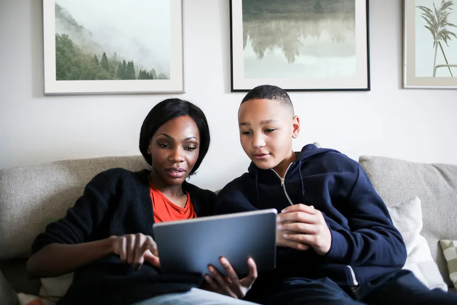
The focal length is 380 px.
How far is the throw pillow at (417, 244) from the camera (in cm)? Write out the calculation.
Endpoints: (402, 202), (430, 288)
True size ≈ 35.6 cm
Size in pixels = √((430 - 402)² + (288 - 202)²) = 90 px
Depth = focal length · true size / size in pixels = 380 · 35.6 / 90 = 150.3 cm
